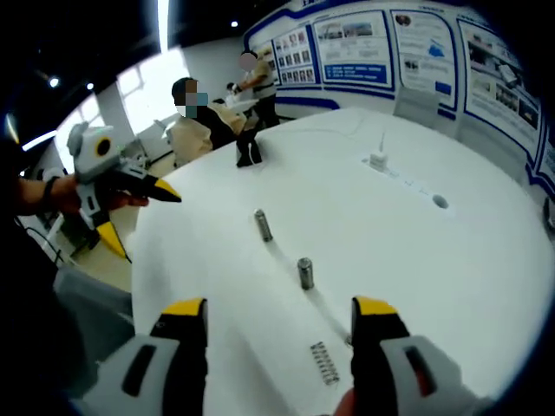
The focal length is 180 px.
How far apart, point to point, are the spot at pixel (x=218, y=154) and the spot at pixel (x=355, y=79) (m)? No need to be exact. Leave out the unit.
2.2
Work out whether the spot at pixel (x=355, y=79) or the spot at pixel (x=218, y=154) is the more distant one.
spot at pixel (x=355, y=79)
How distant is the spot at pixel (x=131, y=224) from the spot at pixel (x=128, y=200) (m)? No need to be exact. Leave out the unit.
2.4
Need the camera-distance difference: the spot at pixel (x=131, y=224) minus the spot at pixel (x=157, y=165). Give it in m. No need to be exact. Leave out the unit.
-1.4
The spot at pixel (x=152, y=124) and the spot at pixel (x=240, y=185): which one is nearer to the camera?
spot at pixel (x=240, y=185)
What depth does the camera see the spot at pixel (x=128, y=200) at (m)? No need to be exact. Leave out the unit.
0.2
